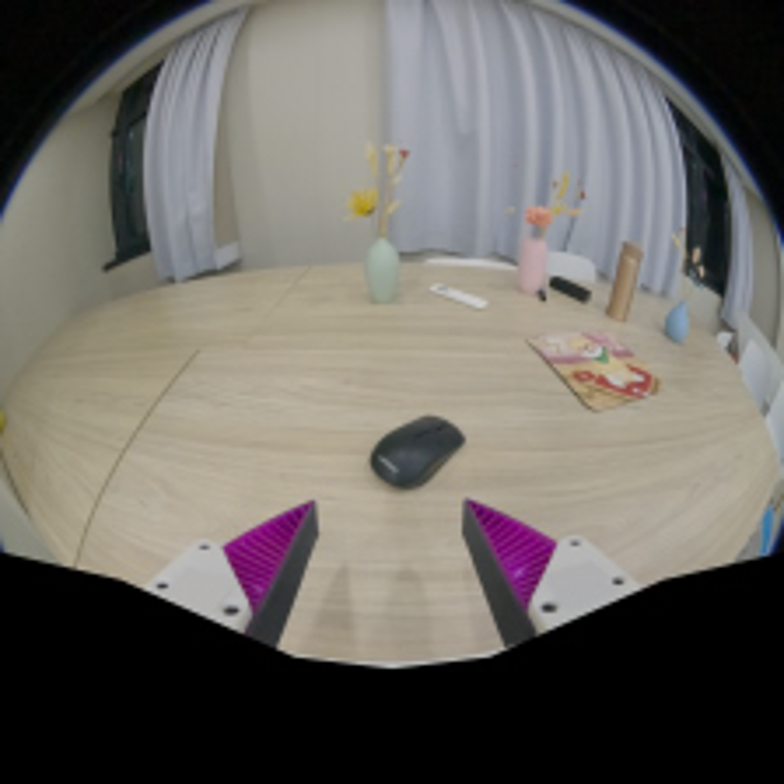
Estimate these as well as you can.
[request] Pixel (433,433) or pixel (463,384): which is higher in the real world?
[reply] Pixel (433,433)
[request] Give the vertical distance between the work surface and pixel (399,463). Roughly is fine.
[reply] 3 cm
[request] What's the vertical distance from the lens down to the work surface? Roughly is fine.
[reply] 26 cm
